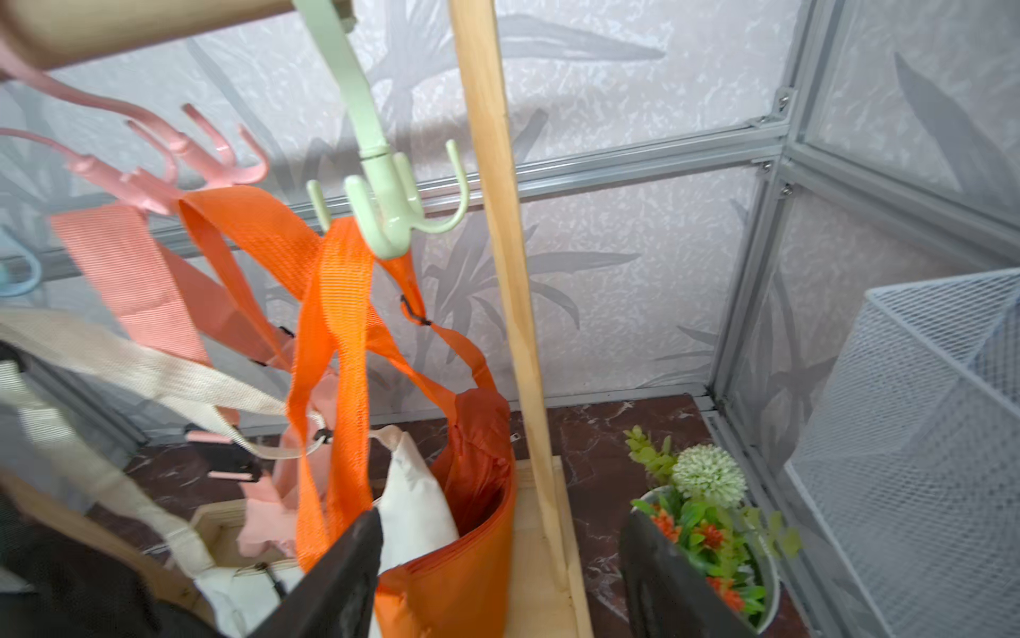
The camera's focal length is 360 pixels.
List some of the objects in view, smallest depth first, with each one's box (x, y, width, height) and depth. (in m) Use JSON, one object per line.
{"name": "green plastic hook", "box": [294, 0, 176, 259], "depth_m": 0.182}
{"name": "pink plastic hook", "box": [0, 38, 269, 150], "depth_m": 0.220}
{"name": "pink plastic hook", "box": [0, 128, 180, 86], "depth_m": 0.221}
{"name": "orange bag", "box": [181, 187, 335, 451], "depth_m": 0.280}
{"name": "potted artificial flower", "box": [626, 427, 174, 207], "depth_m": 0.317}
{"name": "white bag", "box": [0, 309, 458, 329], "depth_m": 0.345}

